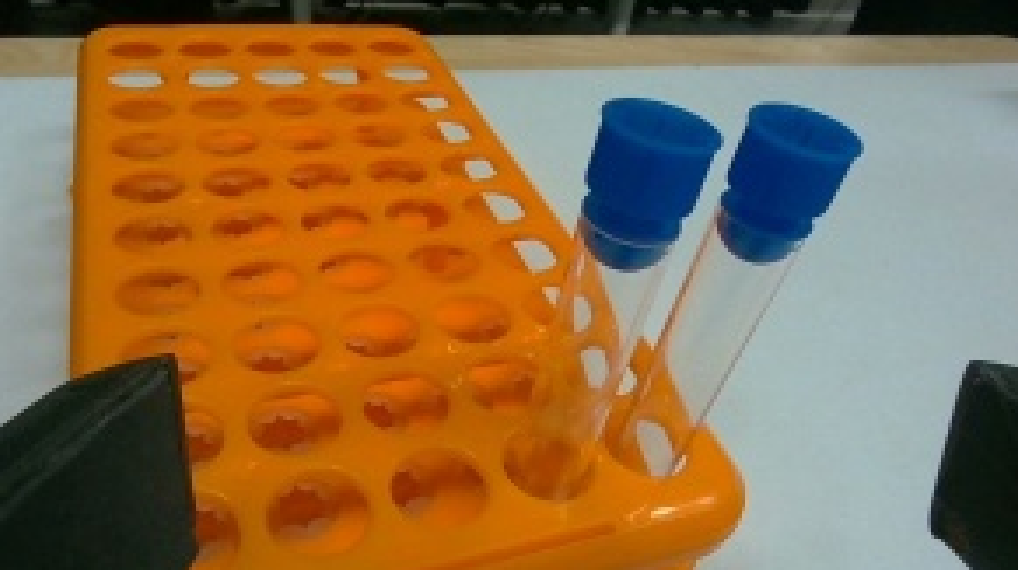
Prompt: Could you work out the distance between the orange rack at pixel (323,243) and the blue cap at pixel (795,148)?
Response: 12.4 centimeters

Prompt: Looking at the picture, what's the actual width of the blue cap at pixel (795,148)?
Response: 1.5 centimeters

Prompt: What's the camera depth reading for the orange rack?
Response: 19.5 centimeters

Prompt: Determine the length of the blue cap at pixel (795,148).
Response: 2.3 centimeters

